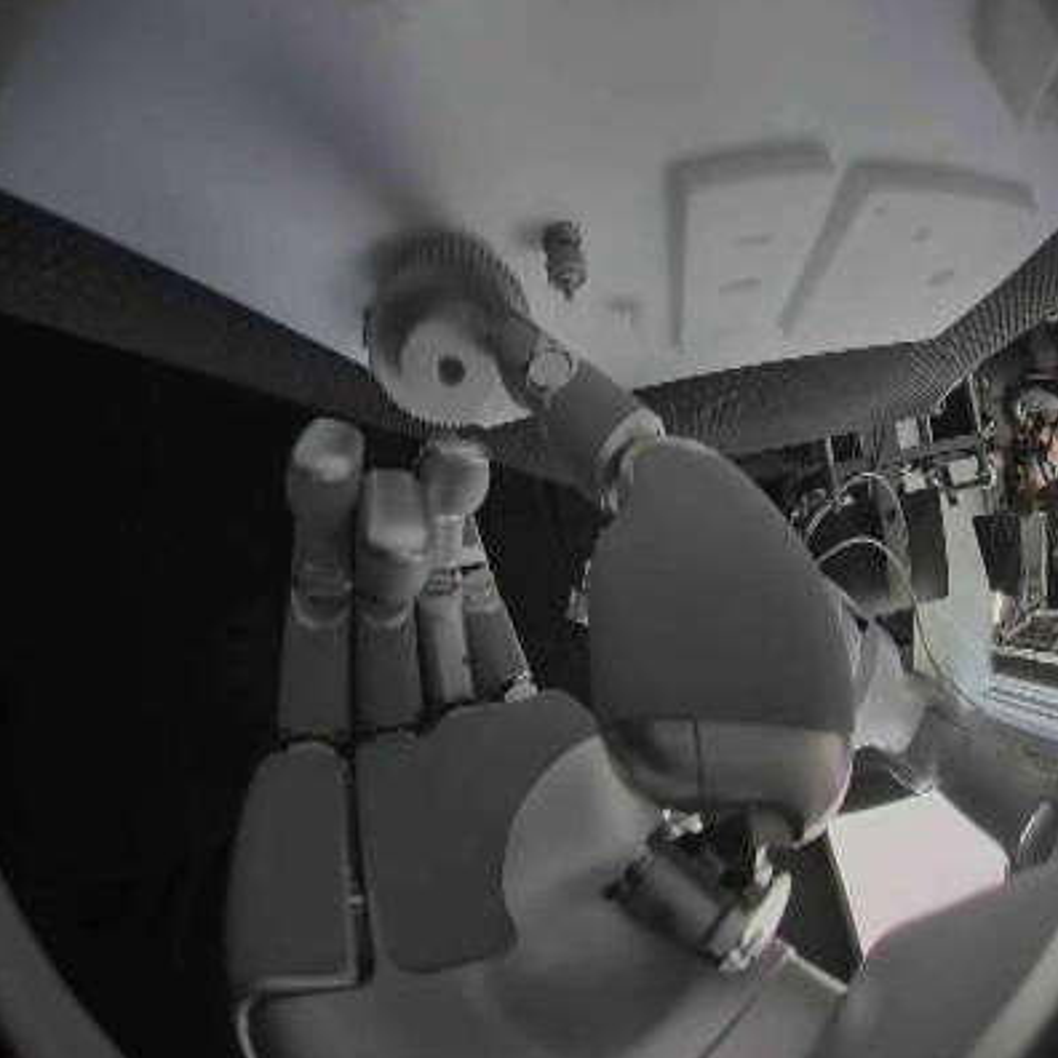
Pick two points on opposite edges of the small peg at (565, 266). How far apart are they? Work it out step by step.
Physical size ≈ 2.1 cm
Edge pixels: (557, 224), (572, 297)
Apparent size = √((572 - 557)² + (297 - 224)²) = 75 px
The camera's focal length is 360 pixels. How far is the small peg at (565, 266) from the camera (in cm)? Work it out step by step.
Distance from the camera = focal length · physical size / apparent size = 360 · 2.1 / 75 = 10.1 cm
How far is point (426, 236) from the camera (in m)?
0.104
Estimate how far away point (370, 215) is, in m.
0.091
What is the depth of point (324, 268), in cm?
10.5
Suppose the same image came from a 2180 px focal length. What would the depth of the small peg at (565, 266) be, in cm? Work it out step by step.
Distance from the camera = focal length · physical size / apparent size = 2180 · 2.1 / 75 = 61.0 cm
